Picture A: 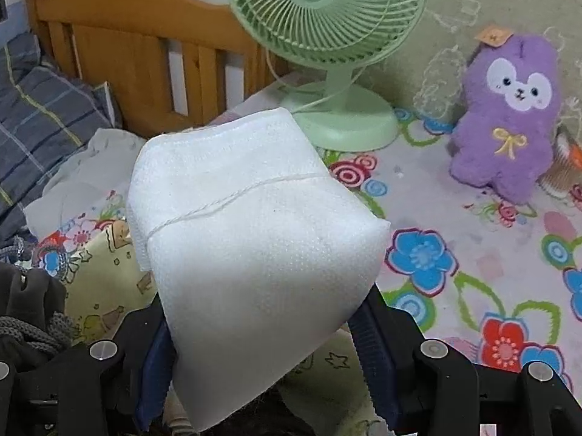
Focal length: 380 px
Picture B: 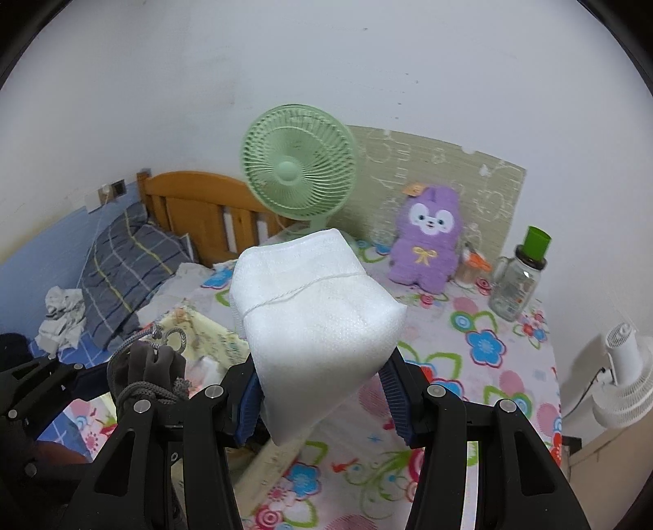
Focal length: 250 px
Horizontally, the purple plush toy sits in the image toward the right.
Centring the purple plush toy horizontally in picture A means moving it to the left.
